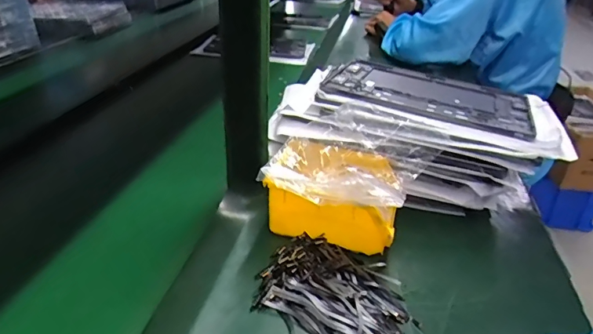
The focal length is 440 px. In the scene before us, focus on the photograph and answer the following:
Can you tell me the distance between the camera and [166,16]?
1.480 meters

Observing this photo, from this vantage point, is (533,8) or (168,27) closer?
(533,8)

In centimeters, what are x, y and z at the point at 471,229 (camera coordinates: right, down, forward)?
(20.9, 7.4, 52.8)

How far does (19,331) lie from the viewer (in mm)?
384

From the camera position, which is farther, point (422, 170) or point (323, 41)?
point (323, 41)

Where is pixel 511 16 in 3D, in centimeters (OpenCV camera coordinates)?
(46.6, -32.8, 96.3)

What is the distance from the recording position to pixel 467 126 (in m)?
0.503

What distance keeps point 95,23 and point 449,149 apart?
102.8 cm

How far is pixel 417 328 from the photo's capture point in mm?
396

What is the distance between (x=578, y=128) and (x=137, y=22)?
1.552 m

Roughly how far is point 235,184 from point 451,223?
0.876 feet

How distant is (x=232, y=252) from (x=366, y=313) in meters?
0.151

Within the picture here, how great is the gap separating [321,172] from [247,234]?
0.108 m

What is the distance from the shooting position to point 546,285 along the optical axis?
1.491 ft

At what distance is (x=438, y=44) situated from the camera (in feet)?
3.405

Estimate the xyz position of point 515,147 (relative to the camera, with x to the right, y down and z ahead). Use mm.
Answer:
(240, -22, 485)

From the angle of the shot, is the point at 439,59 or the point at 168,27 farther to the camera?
the point at 168,27

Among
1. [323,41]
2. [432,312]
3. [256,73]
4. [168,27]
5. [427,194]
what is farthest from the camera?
[168,27]

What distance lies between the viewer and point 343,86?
22.17 inches

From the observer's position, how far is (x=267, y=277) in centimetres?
42.0

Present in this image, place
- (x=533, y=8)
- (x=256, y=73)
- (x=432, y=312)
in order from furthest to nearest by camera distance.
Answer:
(x=533, y=8)
(x=256, y=73)
(x=432, y=312)

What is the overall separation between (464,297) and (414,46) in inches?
29.98

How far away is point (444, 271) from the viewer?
1.495 ft
